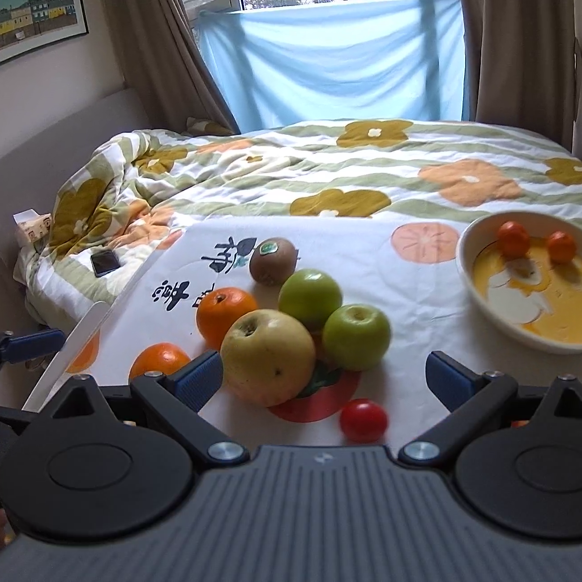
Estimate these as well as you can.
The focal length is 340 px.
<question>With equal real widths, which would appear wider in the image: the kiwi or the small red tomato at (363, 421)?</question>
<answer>The small red tomato</answer>
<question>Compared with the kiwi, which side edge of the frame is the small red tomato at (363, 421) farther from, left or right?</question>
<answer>Left</answer>
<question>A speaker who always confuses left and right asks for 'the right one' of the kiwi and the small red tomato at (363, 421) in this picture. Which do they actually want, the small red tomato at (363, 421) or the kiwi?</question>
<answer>The kiwi</answer>
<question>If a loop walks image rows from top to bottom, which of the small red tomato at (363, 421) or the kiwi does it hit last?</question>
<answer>The small red tomato</answer>
